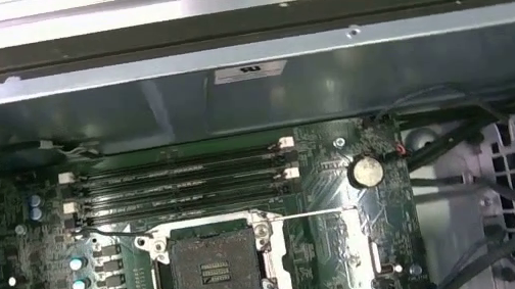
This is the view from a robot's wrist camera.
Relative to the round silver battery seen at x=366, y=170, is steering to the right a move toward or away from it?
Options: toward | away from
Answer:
toward
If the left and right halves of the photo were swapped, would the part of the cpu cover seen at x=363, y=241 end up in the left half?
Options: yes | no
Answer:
yes
